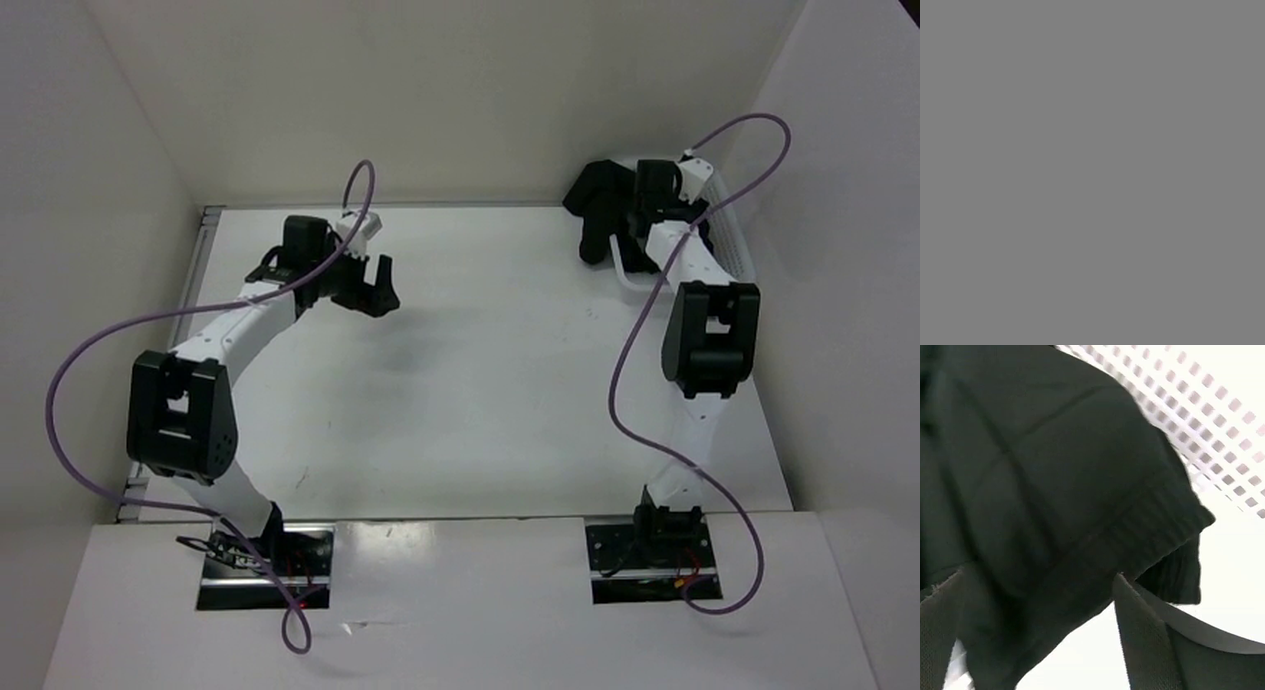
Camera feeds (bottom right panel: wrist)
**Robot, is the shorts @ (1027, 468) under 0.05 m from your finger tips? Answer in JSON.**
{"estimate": false}

